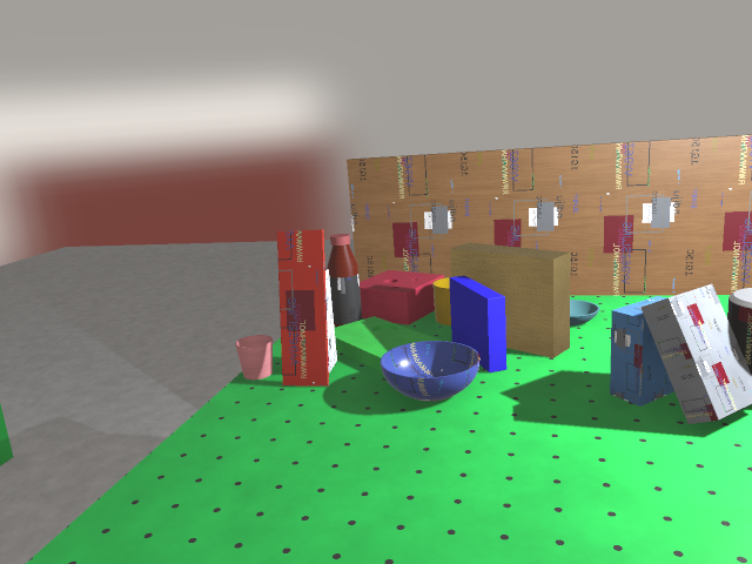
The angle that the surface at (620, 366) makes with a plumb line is 0 degrees.
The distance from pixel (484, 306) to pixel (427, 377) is 140 mm.
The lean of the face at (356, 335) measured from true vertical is 90 degrees.
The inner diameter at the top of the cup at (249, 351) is 46 mm.
